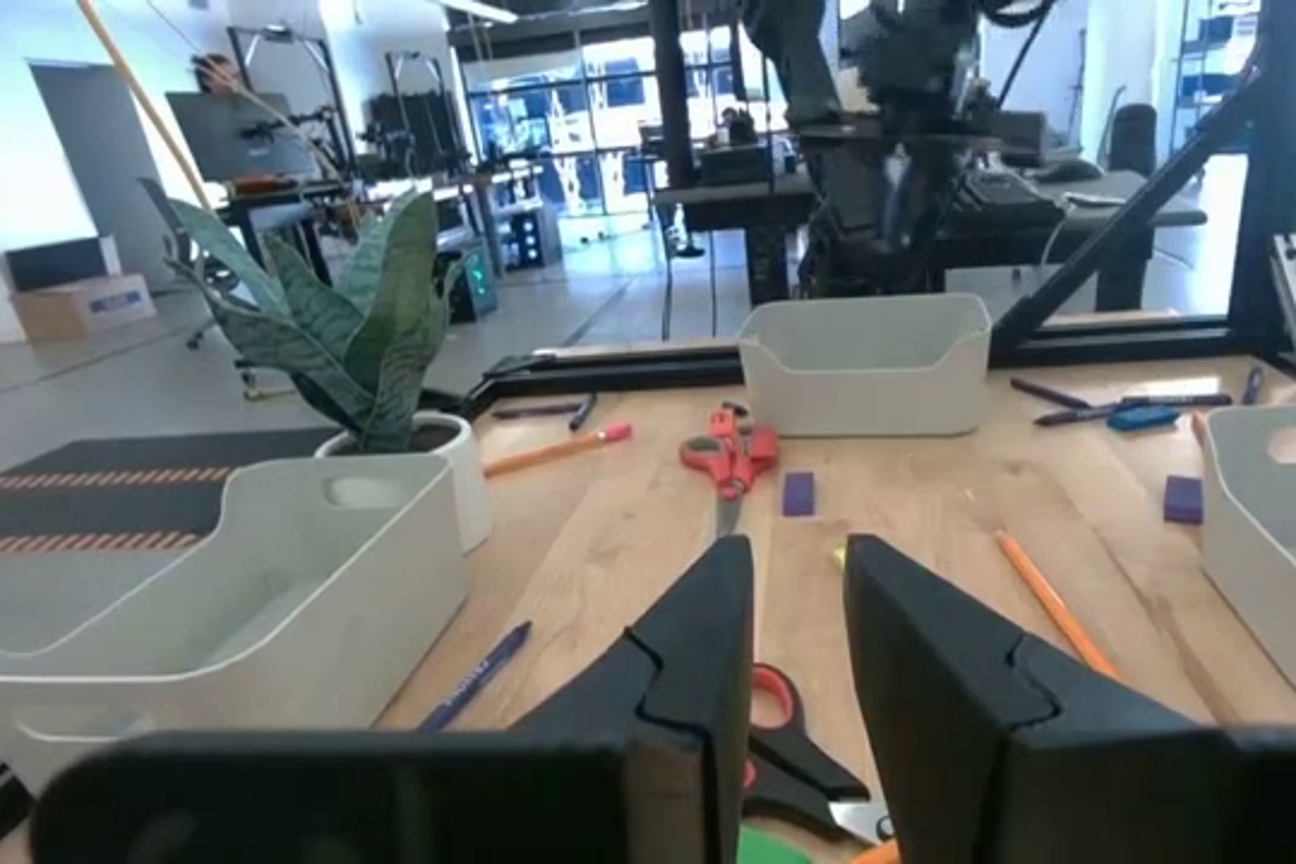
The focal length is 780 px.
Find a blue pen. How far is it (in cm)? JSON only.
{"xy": [495, 661], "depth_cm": 38.5}
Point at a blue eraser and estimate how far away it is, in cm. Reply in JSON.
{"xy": [1141, 418], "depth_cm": 57.8}
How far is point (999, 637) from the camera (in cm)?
7.3
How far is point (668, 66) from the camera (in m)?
1.19
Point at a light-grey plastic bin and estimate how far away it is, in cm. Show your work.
Position in the image: (843, 380)
Endpoints: (746, 373), (985, 362)
Apparent span = √((985 − 746)² + (373 − 362)²) = 239 px
True span ≈ 17.5 cm
Distance from the camera = focal length × true span ÷ apparent span = 780 × 17.5 ÷ 239 = 57.1 cm
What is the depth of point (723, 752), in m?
0.07
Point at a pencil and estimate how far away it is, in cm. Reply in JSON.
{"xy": [1014, 550], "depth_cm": 42.6}
